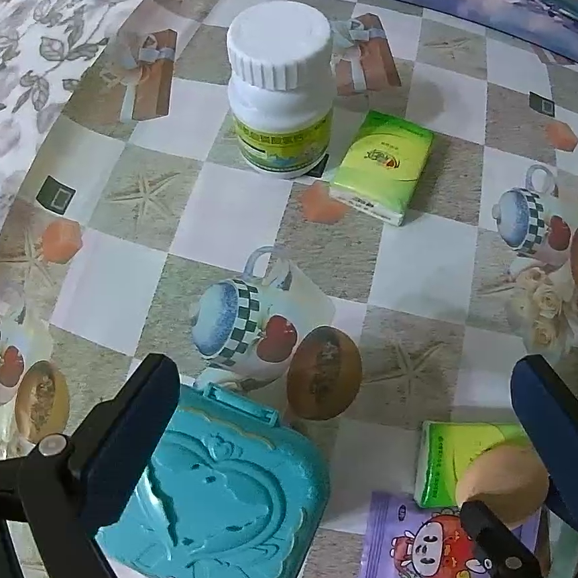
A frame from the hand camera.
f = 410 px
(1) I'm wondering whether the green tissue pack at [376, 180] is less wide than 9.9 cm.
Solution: Yes.
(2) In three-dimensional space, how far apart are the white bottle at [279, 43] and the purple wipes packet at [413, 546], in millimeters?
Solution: ~259 mm
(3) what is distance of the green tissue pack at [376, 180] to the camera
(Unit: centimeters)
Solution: 24.0 cm, roughly.
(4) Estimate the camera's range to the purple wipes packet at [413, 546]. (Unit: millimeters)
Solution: Somewhere near 173 mm.
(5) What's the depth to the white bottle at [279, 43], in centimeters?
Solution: The white bottle at [279, 43] sits about 17.0 cm away.
